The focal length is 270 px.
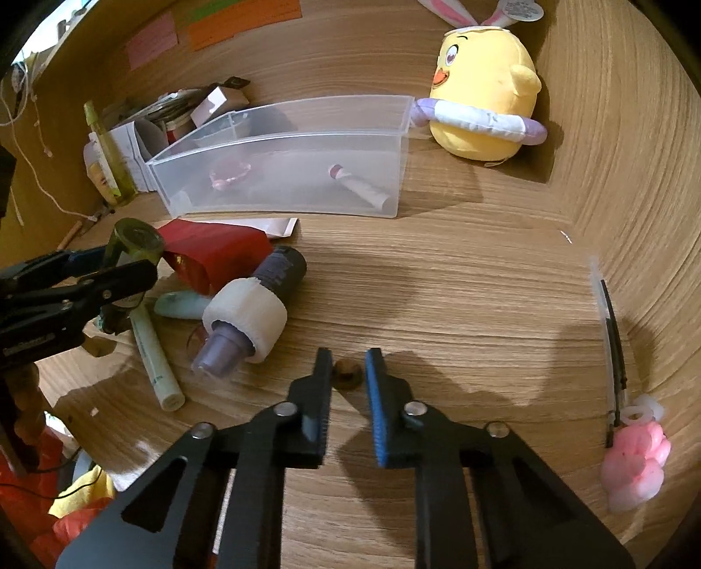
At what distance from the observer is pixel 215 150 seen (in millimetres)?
185

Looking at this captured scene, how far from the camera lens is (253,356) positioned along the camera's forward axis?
0.124m

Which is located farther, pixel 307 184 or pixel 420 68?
pixel 420 68

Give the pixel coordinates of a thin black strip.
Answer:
(616, 338)

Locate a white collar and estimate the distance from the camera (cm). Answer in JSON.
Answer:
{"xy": [252, 307], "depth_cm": 11.9}

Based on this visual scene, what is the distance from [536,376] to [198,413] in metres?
0.181

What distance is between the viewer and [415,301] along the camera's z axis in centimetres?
15.4

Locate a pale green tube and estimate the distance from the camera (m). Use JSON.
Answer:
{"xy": [156, 355], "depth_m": 0.129}

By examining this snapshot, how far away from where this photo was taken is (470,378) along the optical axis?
11.9 centimetres

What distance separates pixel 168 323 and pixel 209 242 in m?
0.066

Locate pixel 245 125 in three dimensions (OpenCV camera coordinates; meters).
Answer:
(-0.141, -0.232, 0.311)

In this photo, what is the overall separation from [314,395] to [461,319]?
0.315 ft

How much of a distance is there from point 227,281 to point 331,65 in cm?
37.3

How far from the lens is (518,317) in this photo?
0.137 metres

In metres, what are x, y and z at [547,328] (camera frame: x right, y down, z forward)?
(0.121, 0.022, 0.128)

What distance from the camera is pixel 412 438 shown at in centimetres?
6.8

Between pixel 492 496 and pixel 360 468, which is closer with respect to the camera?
pixel 492 496

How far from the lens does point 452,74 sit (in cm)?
19.5

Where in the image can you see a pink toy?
(635,464)

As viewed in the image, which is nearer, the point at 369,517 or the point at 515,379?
the point at 369,517

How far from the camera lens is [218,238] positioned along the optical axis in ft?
0.546
